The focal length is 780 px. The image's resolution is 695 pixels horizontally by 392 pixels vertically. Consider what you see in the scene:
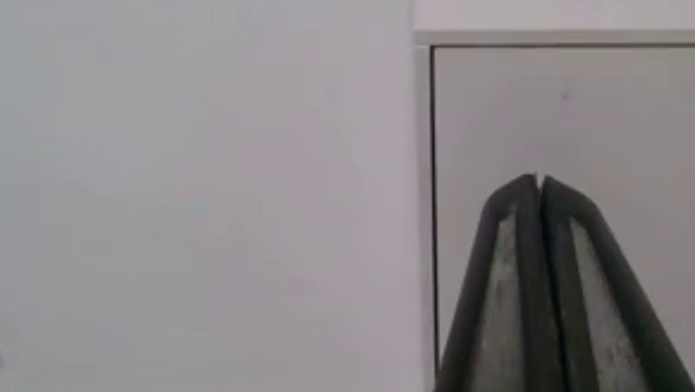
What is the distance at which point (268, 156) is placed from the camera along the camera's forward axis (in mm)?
772

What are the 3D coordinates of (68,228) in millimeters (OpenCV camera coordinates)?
(-274, 34, 838)

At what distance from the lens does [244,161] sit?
77.8 cm

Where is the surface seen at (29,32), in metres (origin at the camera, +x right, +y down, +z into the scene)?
(-0.263, -0.137, 0.721)

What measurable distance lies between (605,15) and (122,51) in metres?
0.449

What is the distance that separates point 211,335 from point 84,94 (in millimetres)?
307

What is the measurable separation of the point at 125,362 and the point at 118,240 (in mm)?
179

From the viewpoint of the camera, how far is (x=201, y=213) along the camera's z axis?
81.7 centimetres

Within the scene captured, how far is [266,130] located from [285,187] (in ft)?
0.214

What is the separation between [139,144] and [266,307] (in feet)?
0.741

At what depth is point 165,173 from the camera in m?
0.792

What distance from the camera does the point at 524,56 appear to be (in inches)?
16.64

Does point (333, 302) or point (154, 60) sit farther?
point (333, 302)

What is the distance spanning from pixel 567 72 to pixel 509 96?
3.4cm

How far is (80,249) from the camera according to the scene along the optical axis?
0.851m

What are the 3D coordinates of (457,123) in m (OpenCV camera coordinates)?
(0.064, -0.041, 0.447)

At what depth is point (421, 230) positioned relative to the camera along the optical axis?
0.492 metres

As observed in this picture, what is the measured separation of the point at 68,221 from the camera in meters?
0.831

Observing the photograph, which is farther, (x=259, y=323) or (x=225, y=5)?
(x=259, y=323)

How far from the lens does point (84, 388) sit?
0.974 metres
